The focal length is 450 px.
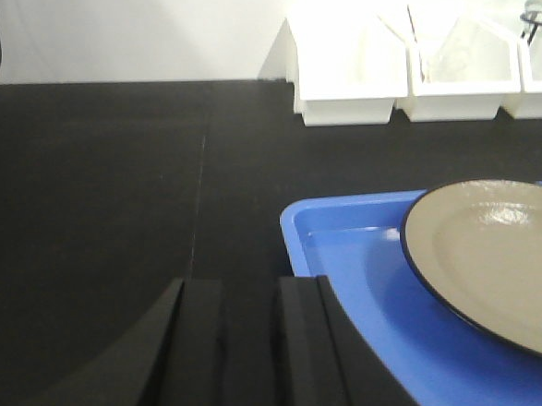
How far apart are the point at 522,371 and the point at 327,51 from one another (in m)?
0.608

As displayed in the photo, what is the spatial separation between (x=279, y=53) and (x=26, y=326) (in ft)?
2.032

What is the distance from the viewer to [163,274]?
437 mm

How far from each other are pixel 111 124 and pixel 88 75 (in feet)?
0.582

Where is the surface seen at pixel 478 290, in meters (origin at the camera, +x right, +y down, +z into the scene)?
(0.173, 0.073, 0.391)

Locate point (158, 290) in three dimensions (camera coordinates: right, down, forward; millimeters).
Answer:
(-105, 81, 420)

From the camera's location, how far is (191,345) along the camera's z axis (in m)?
0.090

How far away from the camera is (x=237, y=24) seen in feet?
2.556

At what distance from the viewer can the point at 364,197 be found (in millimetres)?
498

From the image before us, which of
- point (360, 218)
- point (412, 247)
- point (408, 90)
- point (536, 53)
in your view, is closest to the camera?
point (412, 247)

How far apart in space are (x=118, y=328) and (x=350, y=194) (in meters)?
0.297

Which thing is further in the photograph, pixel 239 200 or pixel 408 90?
pixel 408 90

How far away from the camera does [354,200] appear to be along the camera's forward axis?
495 millimetres

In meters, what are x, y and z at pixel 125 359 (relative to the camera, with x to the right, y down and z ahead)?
(-0.026, 0.028, 0.081)

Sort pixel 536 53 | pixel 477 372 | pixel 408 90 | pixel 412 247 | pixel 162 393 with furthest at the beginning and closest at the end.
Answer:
1. pixel 536 53
2. pixel 408 90
3. pixel 412 247
4. pixel 477 372
5. pixel 162 393

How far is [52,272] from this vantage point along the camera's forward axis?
0.431 meters

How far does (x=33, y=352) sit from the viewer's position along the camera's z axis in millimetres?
362

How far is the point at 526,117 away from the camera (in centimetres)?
69.9

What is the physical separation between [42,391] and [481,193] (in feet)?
1.406

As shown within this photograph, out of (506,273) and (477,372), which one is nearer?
(477,372)

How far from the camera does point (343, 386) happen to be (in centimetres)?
7.8

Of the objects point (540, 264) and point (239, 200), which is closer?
point (540, 264)

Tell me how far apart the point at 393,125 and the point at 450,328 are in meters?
0.368
